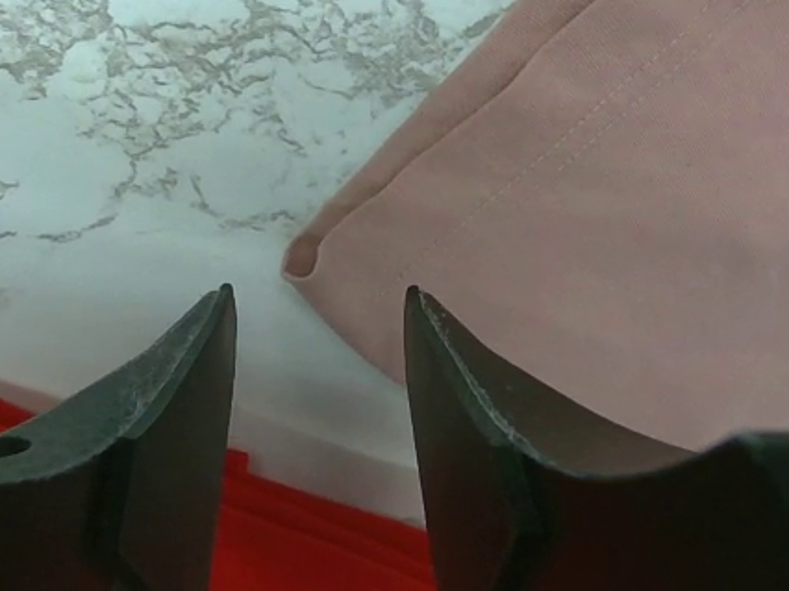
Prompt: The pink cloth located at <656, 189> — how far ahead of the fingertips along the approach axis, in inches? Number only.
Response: 1.2

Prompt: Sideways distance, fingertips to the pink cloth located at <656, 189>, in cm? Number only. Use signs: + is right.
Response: 7.8

